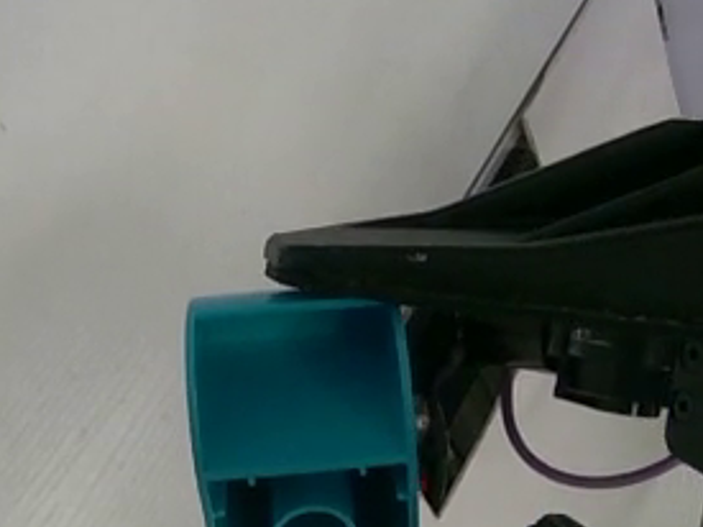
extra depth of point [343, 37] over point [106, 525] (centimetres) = 9.4
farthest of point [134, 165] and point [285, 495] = point [134, 165]
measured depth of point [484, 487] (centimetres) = 62.6
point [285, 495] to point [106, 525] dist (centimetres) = 26.3
